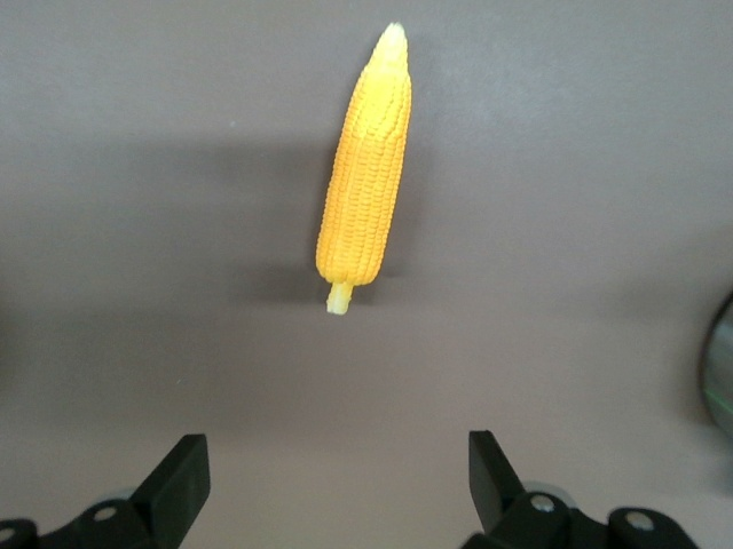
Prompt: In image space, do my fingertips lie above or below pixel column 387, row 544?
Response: In the frame, the fingertips are above pixel column 387, row 544.

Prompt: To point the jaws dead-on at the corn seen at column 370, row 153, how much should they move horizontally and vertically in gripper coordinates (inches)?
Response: The gripper should go 0.5 in to the right and 4.9 in up.

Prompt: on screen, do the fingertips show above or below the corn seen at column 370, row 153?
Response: In the photo, the fingertips are below the corn seen at column 370, row 153.

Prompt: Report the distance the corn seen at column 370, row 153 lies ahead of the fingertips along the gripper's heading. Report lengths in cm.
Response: That'd be 14.4 cm.

